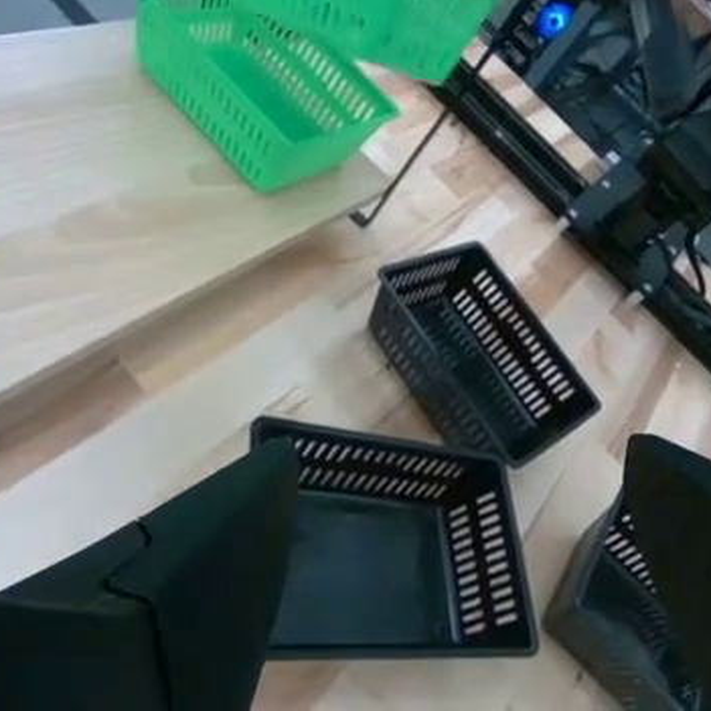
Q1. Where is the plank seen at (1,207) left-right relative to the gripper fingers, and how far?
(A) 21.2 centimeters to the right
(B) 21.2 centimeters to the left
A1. (B)

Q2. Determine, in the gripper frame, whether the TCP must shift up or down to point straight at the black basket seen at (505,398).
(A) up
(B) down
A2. (B)

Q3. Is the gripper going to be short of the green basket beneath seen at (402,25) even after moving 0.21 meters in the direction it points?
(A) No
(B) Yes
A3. (B)

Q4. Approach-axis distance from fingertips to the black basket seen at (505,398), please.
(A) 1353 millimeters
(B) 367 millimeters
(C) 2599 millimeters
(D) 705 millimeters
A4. (B)

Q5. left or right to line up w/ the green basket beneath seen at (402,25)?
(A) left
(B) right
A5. (A)

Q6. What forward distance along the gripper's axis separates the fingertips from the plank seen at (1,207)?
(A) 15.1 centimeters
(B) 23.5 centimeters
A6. (B)

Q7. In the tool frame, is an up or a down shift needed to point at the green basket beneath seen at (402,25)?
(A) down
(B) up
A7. (B)

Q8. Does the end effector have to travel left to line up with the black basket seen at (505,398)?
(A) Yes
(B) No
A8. (B)

